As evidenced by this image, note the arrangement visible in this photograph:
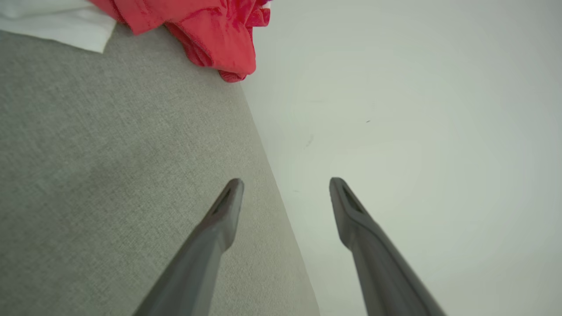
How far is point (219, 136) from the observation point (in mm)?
248

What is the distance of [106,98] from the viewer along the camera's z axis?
5.17 inches

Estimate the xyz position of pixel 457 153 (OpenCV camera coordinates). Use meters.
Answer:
(0.498, -0.041, 0.594)

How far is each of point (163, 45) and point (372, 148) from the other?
562mm

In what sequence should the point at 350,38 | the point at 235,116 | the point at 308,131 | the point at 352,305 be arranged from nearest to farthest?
the point at 235,116 < the point at 350,38 < the point at 308,131 < the point at 352,305

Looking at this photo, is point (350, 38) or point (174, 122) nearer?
point (174, 122)

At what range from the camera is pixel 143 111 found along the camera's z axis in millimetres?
156

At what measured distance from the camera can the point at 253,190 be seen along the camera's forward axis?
307mm

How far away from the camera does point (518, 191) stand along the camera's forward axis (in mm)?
630

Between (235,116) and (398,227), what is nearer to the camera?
(235,116)

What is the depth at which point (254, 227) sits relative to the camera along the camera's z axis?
0.285 m

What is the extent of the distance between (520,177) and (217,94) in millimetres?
876

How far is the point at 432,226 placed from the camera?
72.3cm

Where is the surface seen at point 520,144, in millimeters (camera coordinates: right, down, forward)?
(666, -66, 563)

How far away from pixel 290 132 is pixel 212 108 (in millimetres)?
380

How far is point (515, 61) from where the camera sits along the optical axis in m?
0.471

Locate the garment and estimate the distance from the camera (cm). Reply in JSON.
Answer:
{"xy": [210, 30], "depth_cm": 19.0}

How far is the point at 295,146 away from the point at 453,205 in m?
0.547
